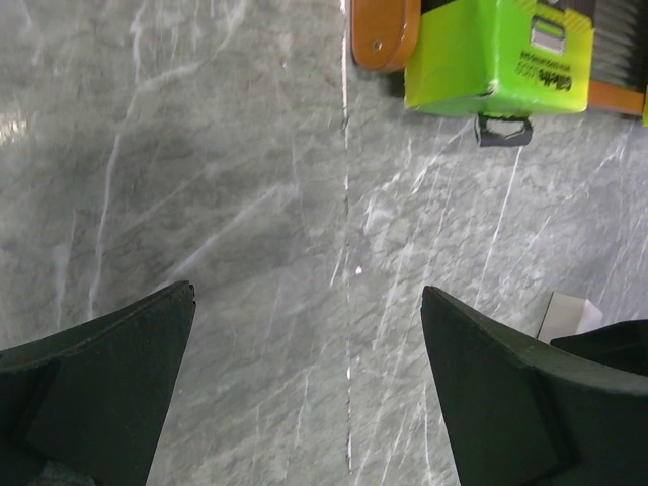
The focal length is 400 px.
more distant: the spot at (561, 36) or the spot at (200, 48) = the spot at (561, 36)
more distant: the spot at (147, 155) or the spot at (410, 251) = the spot at (410, 251)
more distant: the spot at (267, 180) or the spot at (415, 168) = the spot at (415, 168)
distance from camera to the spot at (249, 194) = 20 centimeters
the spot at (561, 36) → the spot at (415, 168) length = 11 centimeters
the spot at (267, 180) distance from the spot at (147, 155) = 6 centimeters
